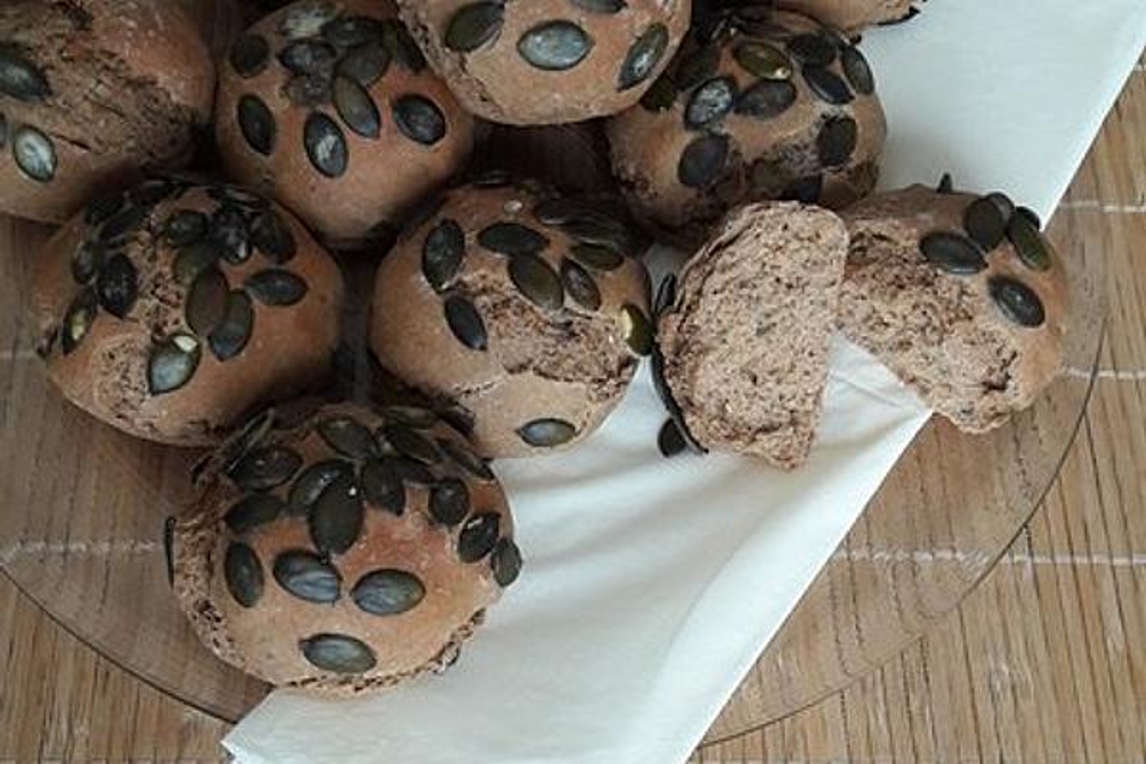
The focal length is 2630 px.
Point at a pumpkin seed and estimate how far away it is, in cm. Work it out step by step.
Position in the image: (337, 516)
Opposite edges: (325, 554), (348, 474)
Size in pixels = √((348 − 325)² + (554 − 474)²) = 83 px
Actual size ≈ 1.7 cm
Distance = focal length × actual size / size in pixels = 2630 × 1.7 / 83 = 53.9 cm
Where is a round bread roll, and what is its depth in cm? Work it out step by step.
Position in the image: (342, 549)
Opposite edges: (174, 579), (510, 518)
Size in pixels = √((510 − 174)² + (579 − 518)²) = 341 px
Actual size ≈ 7.1 cm
Distance = focal length × actual size / size in pixels = 2630 × 7.1 / 341 = 54.8 cm
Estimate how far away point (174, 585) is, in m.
0.558
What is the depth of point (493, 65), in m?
0.563
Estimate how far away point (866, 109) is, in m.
0.605
